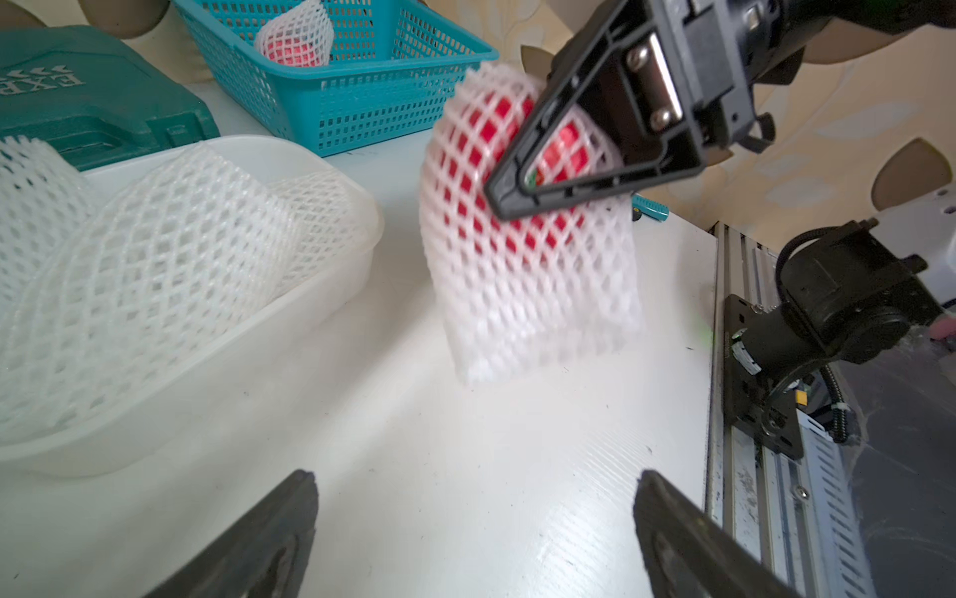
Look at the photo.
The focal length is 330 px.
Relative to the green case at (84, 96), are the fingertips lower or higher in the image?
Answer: Lower.
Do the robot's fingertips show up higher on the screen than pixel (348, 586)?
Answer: Yes.
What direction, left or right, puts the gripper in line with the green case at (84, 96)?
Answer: Left.
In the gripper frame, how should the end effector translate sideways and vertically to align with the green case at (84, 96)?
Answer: Left: 32.5 centimetres, up: 10.2 centimetres.
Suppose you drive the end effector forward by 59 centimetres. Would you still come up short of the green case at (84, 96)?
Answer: no
